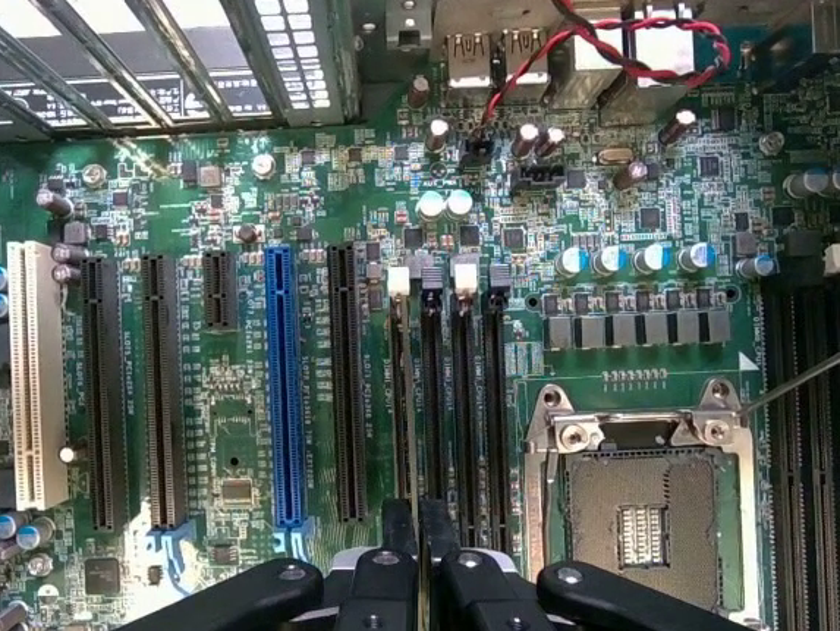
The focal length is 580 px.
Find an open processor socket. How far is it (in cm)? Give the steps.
Location: (648, 512)
Endpoints: (525, 509), (755, 501)
Size in pixels = √((755 − 525)² + (509 − 501)²) = 230 px
Real size ≈ 7.7 cm
Depth = focal length × real size / size in pixels = 580 × 7.7 / 230 = 19.4 cm
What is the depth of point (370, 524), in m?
0.19
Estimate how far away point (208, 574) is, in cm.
19.7
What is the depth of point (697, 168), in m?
0.19
